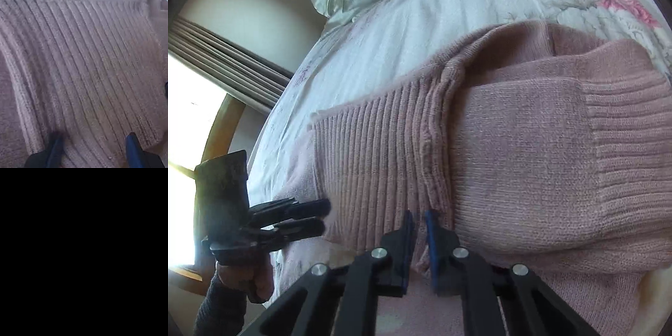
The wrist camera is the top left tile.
Prompt: Which object lies further away from the lens, the spot at pixel column 40, row 152 or the spot at pixel column 141, row 120?
Response: The spot at pixel column 141, row 120.

Prompt: Give me the difference in range between the spot at pixel column 129, row 51 and the spot at pixel column 4, row 80, the first being farther. A rough figure will do. Write numbers in words.
Response: Five centimetres.

Prompt: Tell me the distance from the viewpoint to the spot at pixel column 107, row 99. A rough figure will do. Write numbers in words.
Response: Fourteen centimetres.

Prompt: Tell me the distance from the camera to the spot at pixel column 71, row 68. A rough figure will do. Write numbers in words.
Response: Thirteen centimetres.

